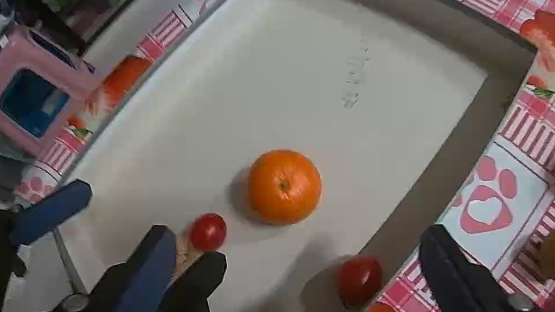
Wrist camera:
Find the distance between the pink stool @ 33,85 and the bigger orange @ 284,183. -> 116.9 cm
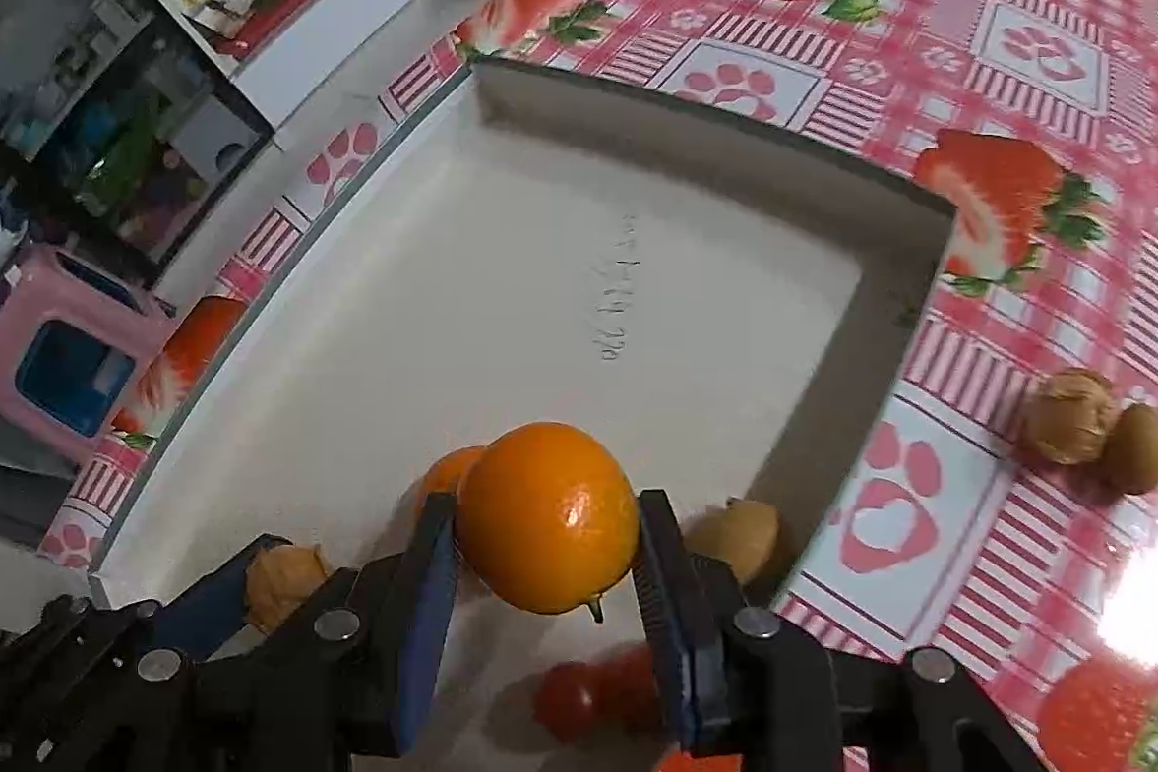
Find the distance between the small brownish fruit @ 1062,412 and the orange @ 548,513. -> 14.5 cm
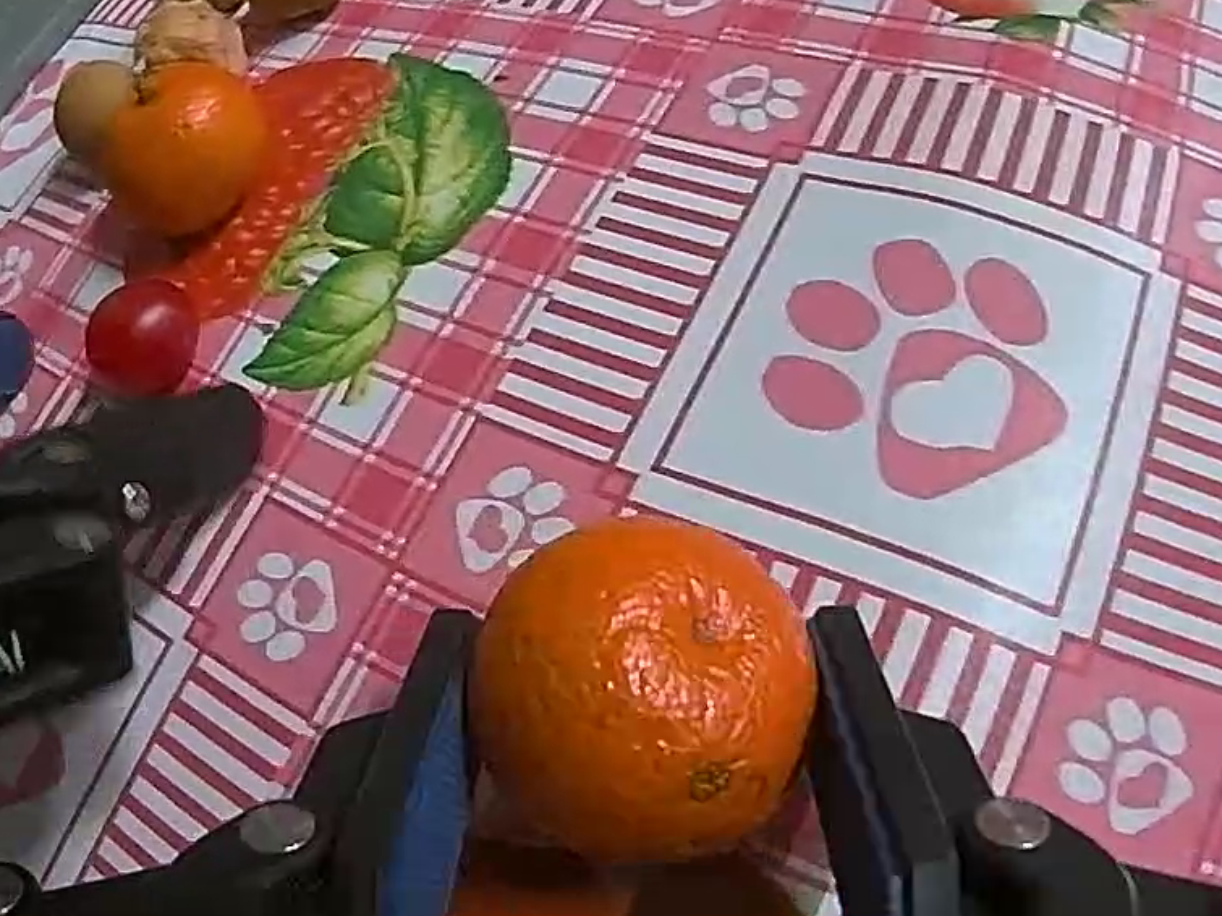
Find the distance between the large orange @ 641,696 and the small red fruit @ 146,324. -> 12.4 cm
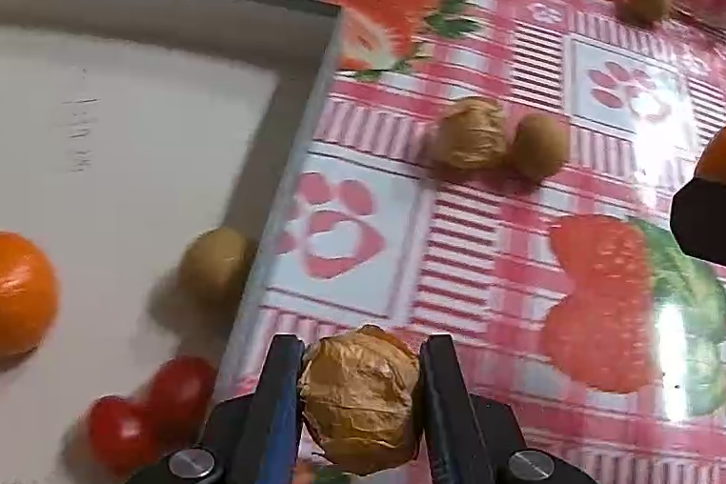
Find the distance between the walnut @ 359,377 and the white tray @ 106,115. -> 17.2 cm
